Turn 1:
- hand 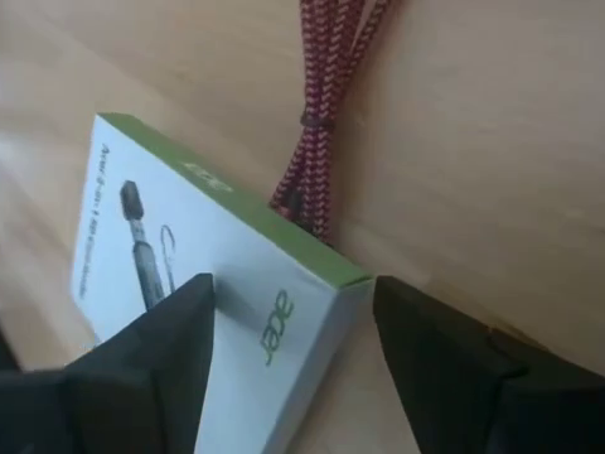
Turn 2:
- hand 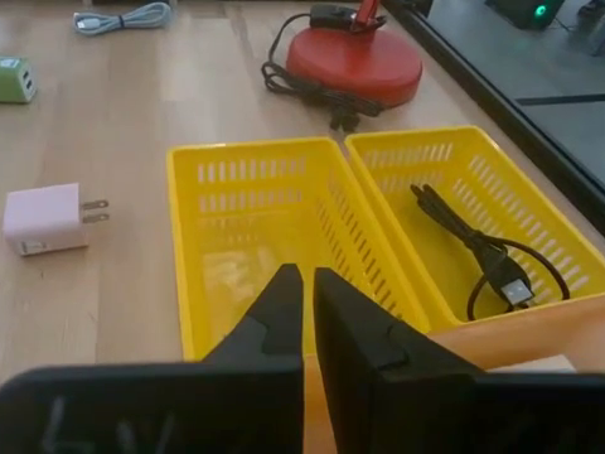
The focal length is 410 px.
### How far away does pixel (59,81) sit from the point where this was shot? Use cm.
Looks like 39.0cm.

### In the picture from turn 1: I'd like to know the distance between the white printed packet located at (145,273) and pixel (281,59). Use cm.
They're about 7.8cm apart.

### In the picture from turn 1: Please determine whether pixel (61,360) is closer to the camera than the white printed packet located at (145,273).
No

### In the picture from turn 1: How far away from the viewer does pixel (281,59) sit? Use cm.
Pixel (281,59) sits about 12.5cm away.

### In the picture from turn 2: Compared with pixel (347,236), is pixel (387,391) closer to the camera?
Yes

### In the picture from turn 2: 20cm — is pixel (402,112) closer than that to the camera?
No

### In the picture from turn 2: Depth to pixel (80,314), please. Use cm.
The camera is 23.4cm from pixel (80,314).

